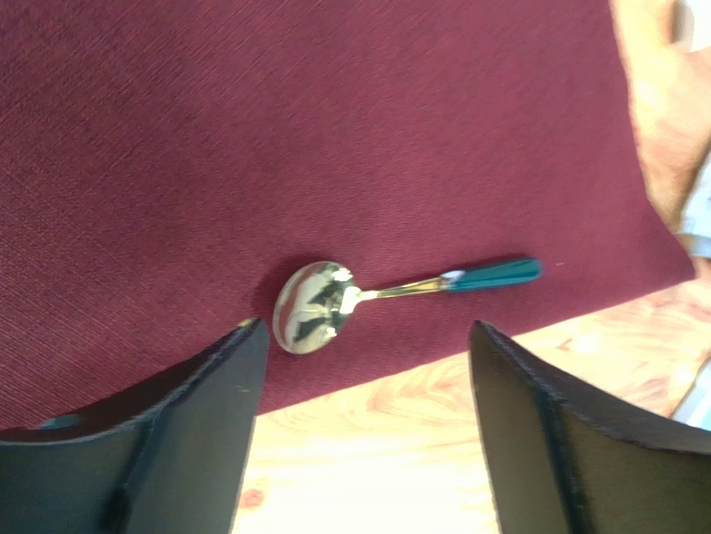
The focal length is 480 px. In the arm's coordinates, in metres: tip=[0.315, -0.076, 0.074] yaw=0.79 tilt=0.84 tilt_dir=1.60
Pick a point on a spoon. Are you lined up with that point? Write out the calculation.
Spoon: at (321, 295)
Going straight down, the gripper lands at: (273, 279)
Error right in the image ≈ 0.018 m
Error up in the image ≈ -0.008 m
Image right, in the arm's axes = (cos(yaw), sin(yaw)) = (cos(0.79), sin(0.79)) = (0.704, 0.710)
Image up, in the arm's axes = (-sin(yaw), cos(yaw)) = (-0.710, 0.704)
Move = error right × image right + error up × image up = 0.018 × (0.704, 0.710) + (-0.008) × (-0.710, 0.704) = (0.018, 0.007) m
Goal = tip + move = (0.315, -0.076) + (0.018, 0.007) = (0.333, -0.069) m
Length of the move = √(0.018² + 0.007²) = 0.019 m
Lined up (within 0.02 m)? 0.019 < 0.02, so yes
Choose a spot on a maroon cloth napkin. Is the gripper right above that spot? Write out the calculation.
Maroon cloth napkin: at (157, 149)
Going straight down, the gripper lands at: (273, 279)
Error right in the image ≈ -0.040 m
Error up in the image ≈ 0.053 m
Image right, in the arm's axes = (cos(yaw), sin(yaw)) = (cos(0.79), sin(0.79)) = (0.704, 0.710)
Image up, in the arm's axes = (-sin(yaw), cos(yaw)) = (-0.710, 0.704)
Move = error right × image right + error up × image up = -0.040 × (0.704, 0.710) + 0.053 × (-0.710, 0.704) = (-0.066, 0.009) m
Goal = tip + move = (0.315, -0.076) + (-0.066, 0.009) = (0.249, -0.067) m
Length of the move = √((-0.066)² + 0.009²) = 0.067 m
Lined up (within 0.02 m)? 0.067 ≥ 0.02, so no
